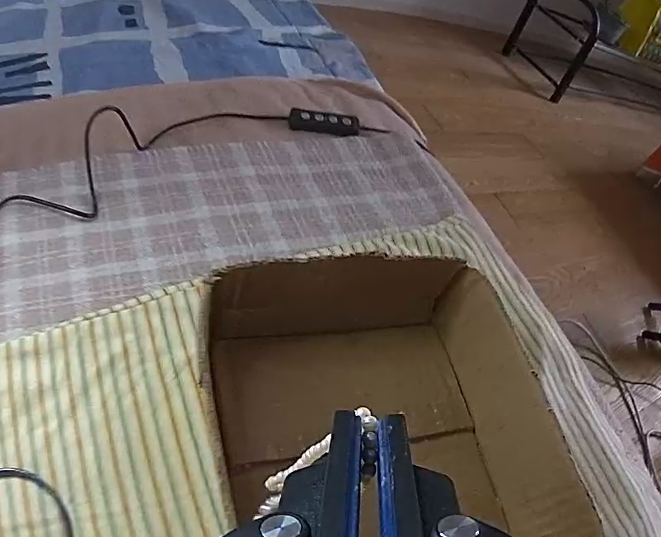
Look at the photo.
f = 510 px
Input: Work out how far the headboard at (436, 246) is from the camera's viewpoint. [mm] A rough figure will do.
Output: Not in this picture.
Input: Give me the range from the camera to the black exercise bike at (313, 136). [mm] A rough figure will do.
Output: No black exercise bike visible.
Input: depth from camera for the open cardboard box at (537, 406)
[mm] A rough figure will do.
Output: Around 259 millimetres.
